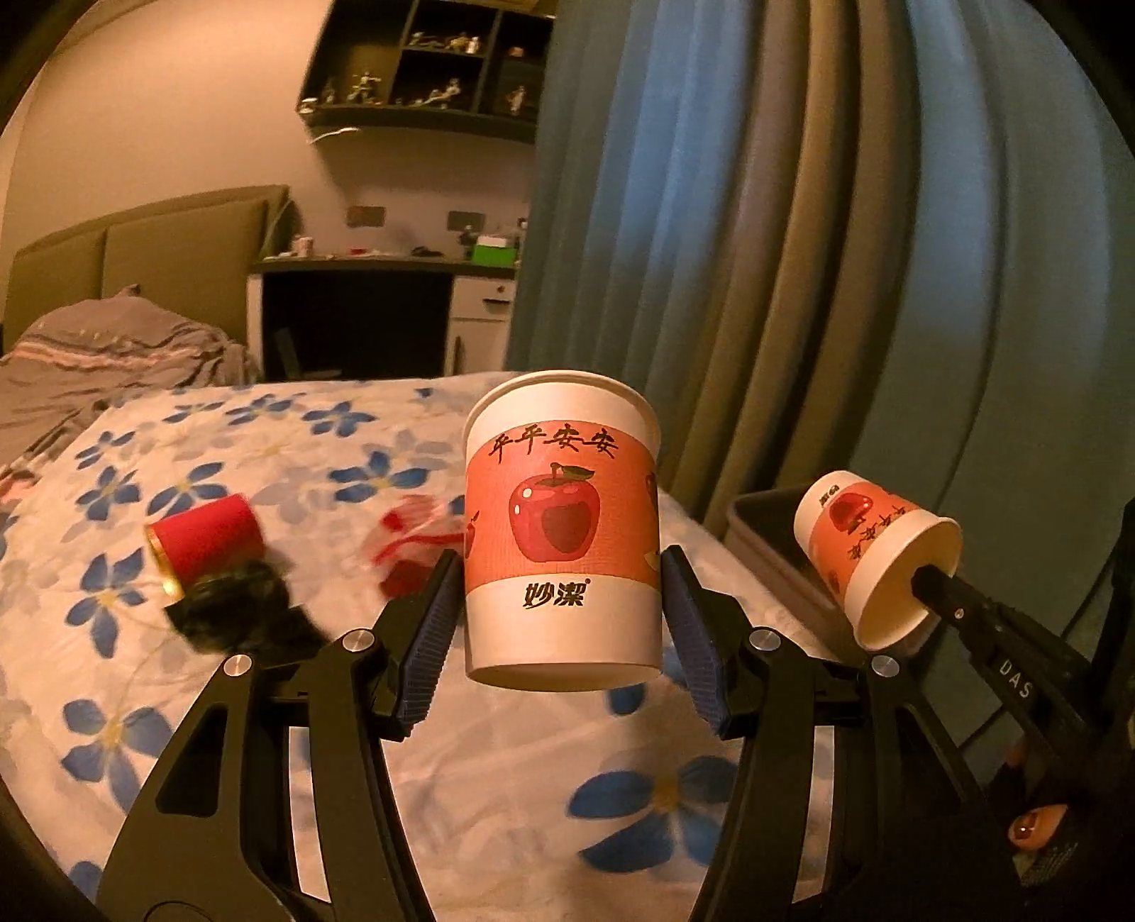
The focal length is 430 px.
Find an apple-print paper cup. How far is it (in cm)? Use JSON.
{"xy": [561, 450], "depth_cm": 11.3}
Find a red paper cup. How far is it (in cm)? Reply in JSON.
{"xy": [218, 536], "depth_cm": 21.6}
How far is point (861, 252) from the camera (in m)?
0.376
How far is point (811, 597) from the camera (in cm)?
28.9
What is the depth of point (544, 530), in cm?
10.3
